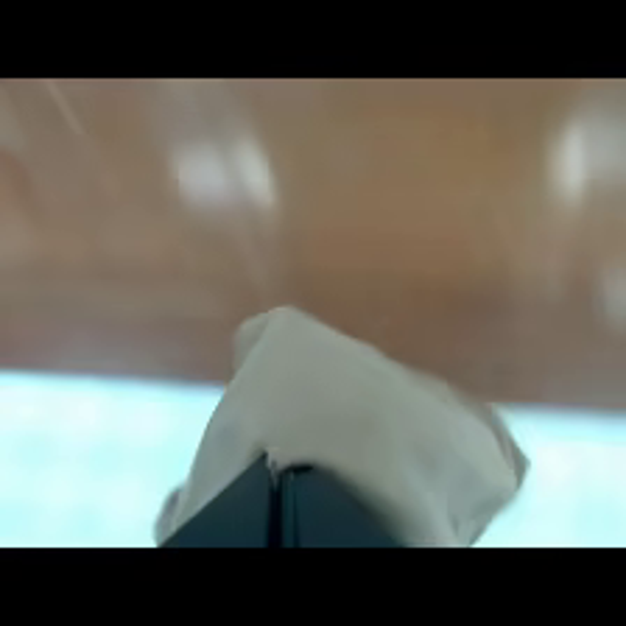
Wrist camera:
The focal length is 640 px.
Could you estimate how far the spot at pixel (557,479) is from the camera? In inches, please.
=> ~22.0 in.
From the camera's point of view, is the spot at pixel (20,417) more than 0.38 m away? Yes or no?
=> Yes.
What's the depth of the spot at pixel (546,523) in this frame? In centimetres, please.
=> ~54.6 cm.
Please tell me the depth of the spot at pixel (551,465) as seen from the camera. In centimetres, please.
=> ~56.2 cm.
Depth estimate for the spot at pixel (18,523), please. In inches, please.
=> ~25.6 in.
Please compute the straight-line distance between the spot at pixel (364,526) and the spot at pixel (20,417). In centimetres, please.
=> ~64.3 cm.
